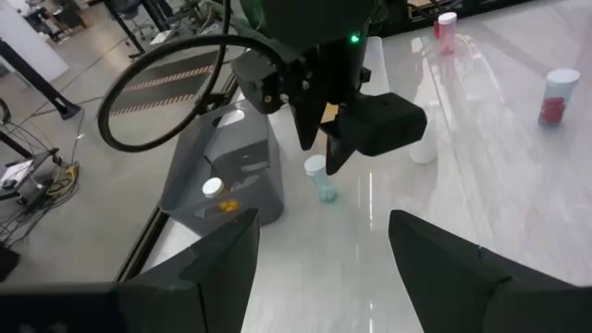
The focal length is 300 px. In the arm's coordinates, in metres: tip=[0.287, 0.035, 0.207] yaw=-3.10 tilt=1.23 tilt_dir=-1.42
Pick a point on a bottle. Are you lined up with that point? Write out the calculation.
Bottle: pixel (315, 162)
Spot straight below the gripper: below the picture
Gap right in the picture: about -0.033 m
Gap up in the picture: about 0.200 m
Picture right, in the arm's axes = (cos(yaw), sin(yaw)) = (cos(-3.10), sin(-3.10)) = (-0.999, -0.042)
Picture up, in the arm's axes = (-sin(yaw), cos(yaw)) = (0.042, -0.999)
Move = gap right * picture right + gap up * picture up = -0.033 * (-0.999, -0.042) + 0.200 * (0.042, -0.999) = (0.041, -0.198) m
Target = tip + move = (0.287, 0.035) + (0.041, -0.198) = (0.328, -0.163) m
Length of the move = sqrt(0.041^2 + (-0.198)^2) = 0.202 m
Lined up (within 0.02 m)? 0.202 >= 0.02, so no
